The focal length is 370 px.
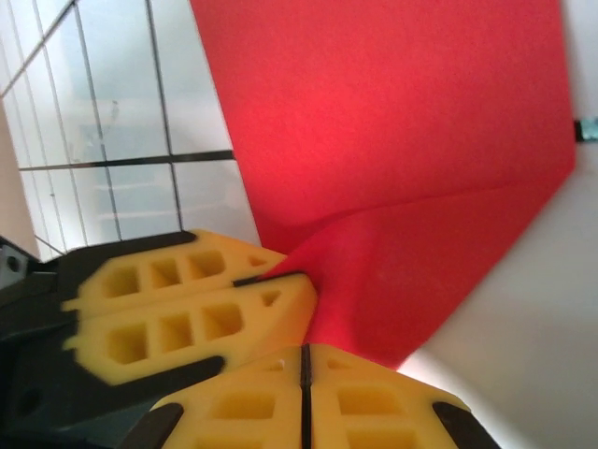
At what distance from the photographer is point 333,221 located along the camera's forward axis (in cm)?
10.9

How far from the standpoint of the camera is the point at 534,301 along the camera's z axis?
0.074 meters

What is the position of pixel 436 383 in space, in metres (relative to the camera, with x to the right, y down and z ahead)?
(0.036, 0.040, 0.095)

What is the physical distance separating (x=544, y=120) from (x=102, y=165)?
0.863ft

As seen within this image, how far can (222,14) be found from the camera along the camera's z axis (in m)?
0.124

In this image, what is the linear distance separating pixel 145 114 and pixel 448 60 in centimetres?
15.8

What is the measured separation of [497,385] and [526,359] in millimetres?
10

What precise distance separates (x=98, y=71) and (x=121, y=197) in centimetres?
7.8

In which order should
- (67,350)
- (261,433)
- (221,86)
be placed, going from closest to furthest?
1. (261,433)
2. (67,350)
3. (221,86)

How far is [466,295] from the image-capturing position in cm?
8.3

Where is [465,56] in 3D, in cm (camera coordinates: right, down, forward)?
(3.3, -3.4, 7.2)

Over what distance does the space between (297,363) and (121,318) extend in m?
0.049

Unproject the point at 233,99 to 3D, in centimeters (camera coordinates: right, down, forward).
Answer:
(-2.3, -4.5, 13.0)

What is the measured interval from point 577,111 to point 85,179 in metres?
0.319

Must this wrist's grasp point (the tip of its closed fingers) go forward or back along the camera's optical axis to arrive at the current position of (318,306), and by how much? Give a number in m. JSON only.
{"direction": "forward", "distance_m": 0.023}

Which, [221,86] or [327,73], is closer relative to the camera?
[327,73]

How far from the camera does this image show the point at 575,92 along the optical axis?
0.204ft

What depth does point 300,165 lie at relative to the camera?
0.113m

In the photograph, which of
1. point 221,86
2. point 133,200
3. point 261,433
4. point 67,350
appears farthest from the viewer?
point 133,200

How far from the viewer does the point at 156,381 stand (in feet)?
0.274

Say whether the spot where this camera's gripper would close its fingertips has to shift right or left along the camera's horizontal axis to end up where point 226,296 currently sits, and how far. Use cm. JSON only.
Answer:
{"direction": "left", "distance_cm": 2.2}

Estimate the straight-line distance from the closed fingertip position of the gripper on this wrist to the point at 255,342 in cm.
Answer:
1.4

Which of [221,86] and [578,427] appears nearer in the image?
[578,427]

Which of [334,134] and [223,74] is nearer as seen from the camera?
[334,134]

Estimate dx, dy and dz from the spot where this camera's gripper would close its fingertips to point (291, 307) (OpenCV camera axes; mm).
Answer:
(-4, -12, 11)

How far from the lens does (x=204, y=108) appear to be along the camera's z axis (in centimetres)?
14.6

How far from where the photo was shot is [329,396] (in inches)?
2.57
